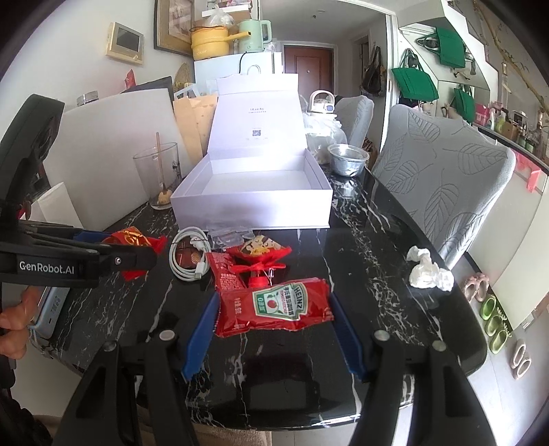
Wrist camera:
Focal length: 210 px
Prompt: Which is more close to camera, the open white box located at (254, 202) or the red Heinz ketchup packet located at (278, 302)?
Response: the red Heinz ketchup packet

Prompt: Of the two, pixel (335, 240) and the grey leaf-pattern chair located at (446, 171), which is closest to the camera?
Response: pixel (335, 240)

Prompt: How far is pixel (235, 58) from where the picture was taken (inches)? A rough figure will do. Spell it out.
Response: thirty-four inches

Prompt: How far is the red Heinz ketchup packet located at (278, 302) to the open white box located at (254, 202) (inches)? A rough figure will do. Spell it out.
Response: seven inches

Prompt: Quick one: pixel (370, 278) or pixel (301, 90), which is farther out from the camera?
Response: pixel (301, 90)

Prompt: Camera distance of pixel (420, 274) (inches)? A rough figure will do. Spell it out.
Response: eight inches

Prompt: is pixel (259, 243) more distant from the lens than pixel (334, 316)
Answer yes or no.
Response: yes

